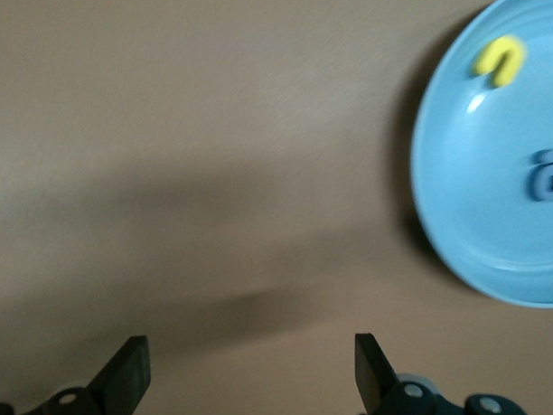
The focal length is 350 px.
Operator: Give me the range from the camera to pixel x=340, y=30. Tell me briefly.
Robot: 20.8 centimeters from the camera.
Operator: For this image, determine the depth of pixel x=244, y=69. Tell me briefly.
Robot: Somewhere near 20.9 centimeters.
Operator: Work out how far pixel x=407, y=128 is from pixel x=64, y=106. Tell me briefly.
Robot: Estimated: 20.9 centimeters.
